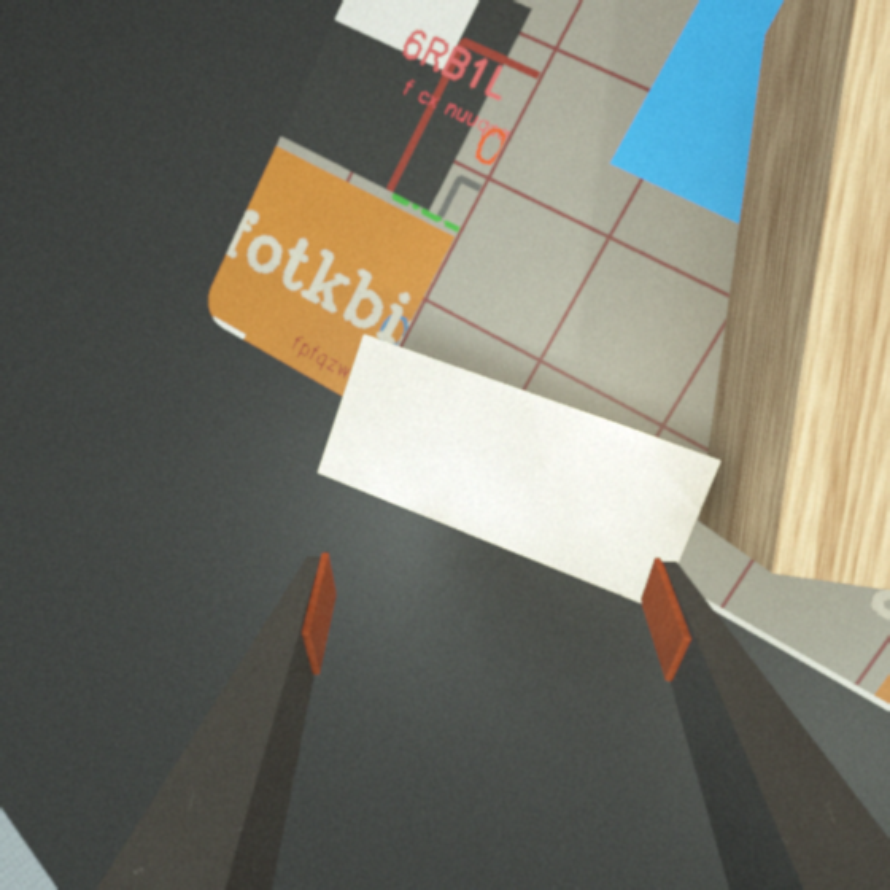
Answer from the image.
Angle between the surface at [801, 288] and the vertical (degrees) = 0 degrees
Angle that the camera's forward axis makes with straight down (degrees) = 11 degrees
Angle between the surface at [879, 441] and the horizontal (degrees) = 0 degrees
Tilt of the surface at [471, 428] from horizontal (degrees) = 0 degrees
